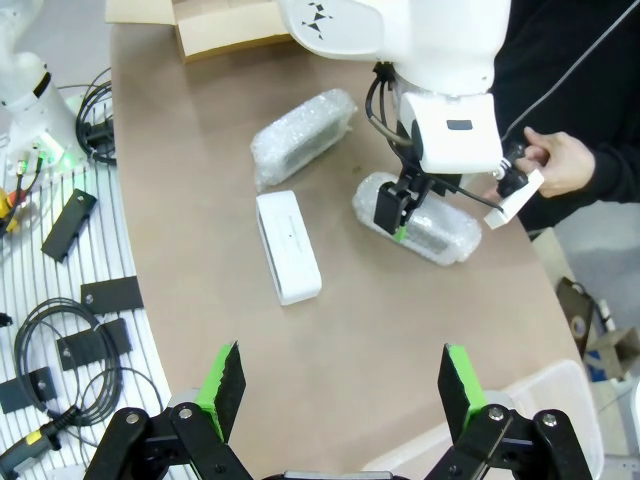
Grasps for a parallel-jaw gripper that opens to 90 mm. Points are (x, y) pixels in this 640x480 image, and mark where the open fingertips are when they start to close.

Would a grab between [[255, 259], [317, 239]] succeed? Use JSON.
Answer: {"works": true}

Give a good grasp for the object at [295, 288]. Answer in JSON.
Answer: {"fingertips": [[260, 255], [313, 242]]}

